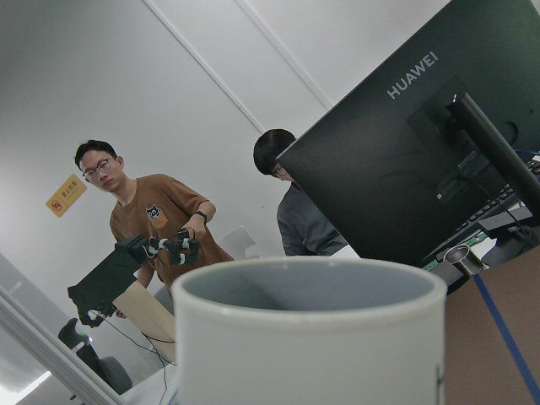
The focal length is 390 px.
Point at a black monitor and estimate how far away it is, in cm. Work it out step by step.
Position in the image: (405, 159)
Edge pixels: (384, 62), (502, 193)
Span in pixels = √((502 - 384)² + (193 - 62)²) = 176 px
Real span ≈ 32.2 cm
Depth = focal length × real span / span in pixels = 390 × 32.2 / 176 = 71.4 cm
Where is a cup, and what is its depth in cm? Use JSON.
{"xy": [308, 337], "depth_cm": 8.9}
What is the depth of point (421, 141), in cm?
67.6
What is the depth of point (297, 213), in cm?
159.9
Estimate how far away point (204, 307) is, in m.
0.097
